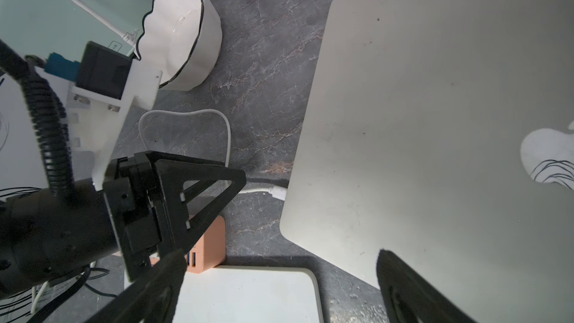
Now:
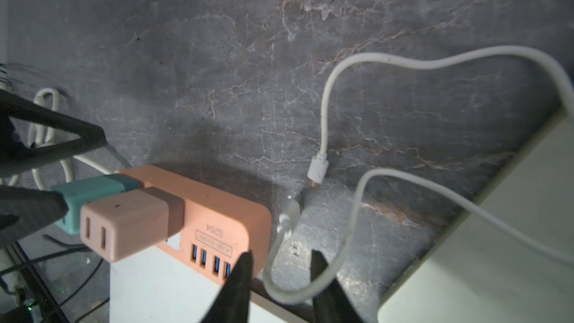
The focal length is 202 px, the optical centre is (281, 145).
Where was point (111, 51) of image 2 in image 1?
[126, 146]
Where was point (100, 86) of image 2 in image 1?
hidden
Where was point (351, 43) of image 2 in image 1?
[241, 94]
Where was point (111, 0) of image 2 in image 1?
[126, 117]
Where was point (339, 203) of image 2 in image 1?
[254, 176]
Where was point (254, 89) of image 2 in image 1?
[204, 134]
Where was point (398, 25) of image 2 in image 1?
[256, 80]
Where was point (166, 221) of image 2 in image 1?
hidden
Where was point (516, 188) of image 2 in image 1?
[306, 127]
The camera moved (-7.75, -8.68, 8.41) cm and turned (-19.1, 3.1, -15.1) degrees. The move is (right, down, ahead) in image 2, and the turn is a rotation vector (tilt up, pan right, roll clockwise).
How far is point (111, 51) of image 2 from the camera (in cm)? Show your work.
In image 1: (126, 146)
Lens distortion: small, but non-square pixels can throw off triangulation
Depth by eye ≈ 23.6 cm
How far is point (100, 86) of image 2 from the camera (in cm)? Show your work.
In image 1: hidden, so can't triangulate
Depth by eye ≈ 25.0 cm
